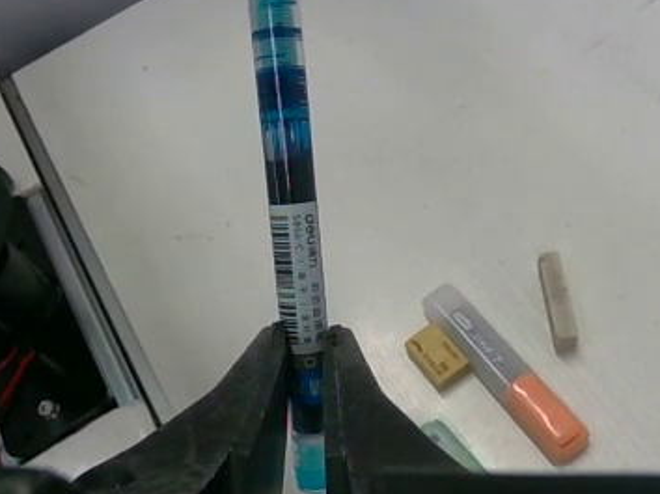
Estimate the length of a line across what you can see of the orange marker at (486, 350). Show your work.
Physical span ~ 12.1 cm
Edges: (434, 291), (577, 454)
Span in the image = sqrt((577 - 434)**2 + (454 - 291)**2) = 217 px
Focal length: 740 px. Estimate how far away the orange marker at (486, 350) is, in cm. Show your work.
Distance = focal length * physical span / span in the image = 740 * 12.1 / 217 = 41.3 cm
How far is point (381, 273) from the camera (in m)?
0.458
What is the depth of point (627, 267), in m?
0.425
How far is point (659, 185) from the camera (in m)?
0.449
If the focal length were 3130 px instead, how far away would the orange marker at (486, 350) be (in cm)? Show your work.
Distance = focal length * physical span / span in the image = 3130 * 12.1 / 217 = 174.5 cm
